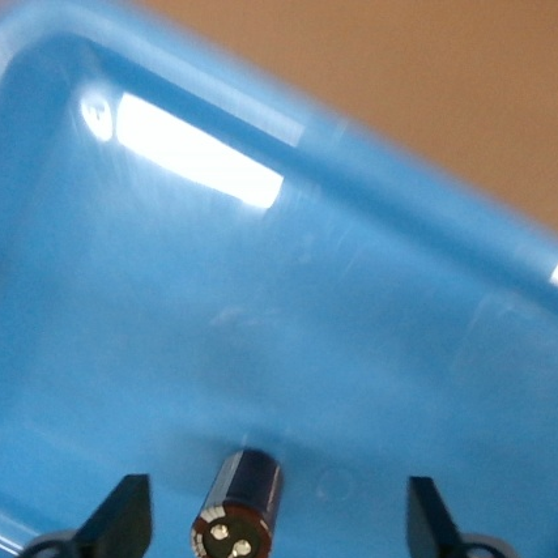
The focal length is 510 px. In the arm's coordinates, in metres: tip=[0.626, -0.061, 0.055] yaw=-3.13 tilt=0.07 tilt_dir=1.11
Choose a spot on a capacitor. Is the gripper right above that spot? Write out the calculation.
Capacitor: at (238, 511)
Spot straight below the gripper: (290, 441)
Error right in the picture ≈ -0.015 m
Error up in the picture ≈ -0.006 m
Picture right, in the arm's axes = (cos(yaw), sin(yaw)) = (cos(-3.13), sin(-3.13)) = (-1.000, -0.012)
Picture up, in the arm's axes = (-sin(yaw), cos(yaw)) = (0.012, -1.000)
Move = error right × picture right + error up × picture up = -0.015 × (-1.000, -0.012) + (-0.006) × (0.012, -1.000) = (0.015, 0.006) m
New position = tip + move = (0.626, -0.061) + (0.015, 0.006) = (0.641, -0.055) m
Distance to move = √(0.015² + 0.006²) = 0.016 m
Lined up (within 0.02 m)? 0.016 < 0.02, so yes
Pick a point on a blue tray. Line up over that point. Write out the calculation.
Blue tray: at (46, 211)
Spot straight below the gripper: (290, 441)
Error right in the picture ≈ -0.098 m
Error up in the picture ≈ 0.101 m
Picture right, in the arm's axes = (cos(yaw), sin(yaw)) = (cos(-3.13), sin(-3.13)) = (-1.000, -0.012)
Picture up, in the arm's axes = (-sin(yaw), cos(yaw)) = (0.012, -1.000)
Move = error right × picture right + error up × picture up = -0.098 × (-1.000, -0.012) + 0.101 × (0.012, -1.000) = (0.099, -0.100) m
New position = tip + move = (0.626, -0.061) + (0.099, -0.100) = (0.725, -0.161) m
Distance to move = √(0.099² + (-0.100)²) = 0.141 m
Lined up to begin with (within 0.02 m)? 0.141 ≥ 0.02, so no
